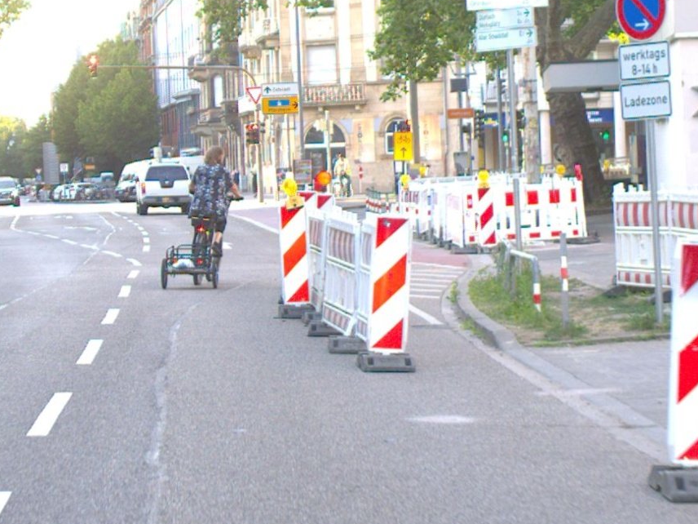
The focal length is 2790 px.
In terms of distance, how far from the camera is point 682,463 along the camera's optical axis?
14.7 m

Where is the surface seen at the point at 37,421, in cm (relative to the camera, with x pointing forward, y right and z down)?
(1664, -186, 95)

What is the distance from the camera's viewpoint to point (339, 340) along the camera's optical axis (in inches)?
974

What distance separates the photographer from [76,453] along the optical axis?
1493 cm

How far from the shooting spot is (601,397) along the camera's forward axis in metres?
18.9

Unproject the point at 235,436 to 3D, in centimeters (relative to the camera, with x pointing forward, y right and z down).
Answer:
(1592, -65, 98)

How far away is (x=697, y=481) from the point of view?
13.0m

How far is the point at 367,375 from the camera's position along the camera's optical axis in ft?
67.8

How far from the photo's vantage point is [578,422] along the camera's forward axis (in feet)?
55.6

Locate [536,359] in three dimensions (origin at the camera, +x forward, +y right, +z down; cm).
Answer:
(2257, 150, 78)

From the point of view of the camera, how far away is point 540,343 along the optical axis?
24151mm

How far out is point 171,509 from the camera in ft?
40.7
